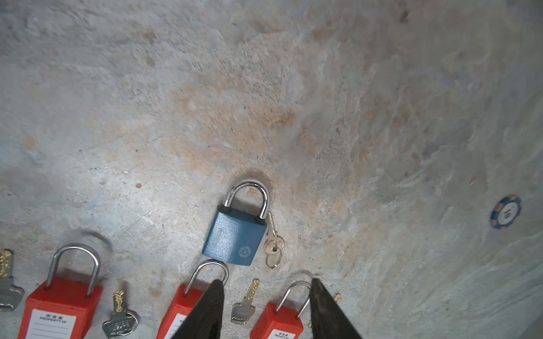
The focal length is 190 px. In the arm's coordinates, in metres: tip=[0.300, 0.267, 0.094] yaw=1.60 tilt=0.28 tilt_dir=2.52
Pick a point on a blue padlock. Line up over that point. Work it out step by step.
Blue padlock: pixel (238, 228)
Going straight down, the gripper lands at: (246, 229)
Offset right in the picture ≈ -0.006 m
Offset up in the picture ≈ 0.001 m
Picture right, in the arm's axes = (cos(yaw), sin(yaw)) = (cos(1.60), sin(1.60)) = (-0.029, 1.000)
Picture up, in the arm's axes = (-sin(yaw), cos(yaw)) = (-1.000, -0.029)
Move = offset right × picture right + offset up × picture up = -0.006 × (-0.029, 1.000) + 0.001 × (-1.000, -0.029) = (-0.001, -0.006) m
Target = tip + move = (0.300, 0.267) + (-0.001, -0.006) = (0.299, 0.261) m
Length of the move = √((-0.001)² + (-0.006)²) = 0.006 m
Already lined up (within 0.02 m)? 0.006 < 0.02, so yes
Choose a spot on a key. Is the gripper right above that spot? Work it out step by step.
Key: pixel (242, 310)
Going straight down, the gripper lands at: (246, 229)
Offset right in the picture ≈ -0.003 m
Offset up in the picture ≈ -0.096 m
Picture right, in the arm's axes = (cos(yaw), sin(yaw)) = (cos(1.60), sin(1.60)) = (-0.029, 1.000)
Picture up, in the arm's axes = (-sin(yaw), cos(yaw)) = (-1.000, -0.029)
Move = offset right × picture right + offset up × picture up = -0.003 × (-0.029, 1.000) + (-0.096) × (-1.000, -0.029) = (0.096, 0.000) m
Target = tip + move = (0.300, 0.267) + (0.096, 0.000) = (0.396, 0.267) m
Length of the move = √(0.096² + 0.000²) = 0.096 m
Lined up (within 0.02 m)? 0.096 ≥ 0.02, so no
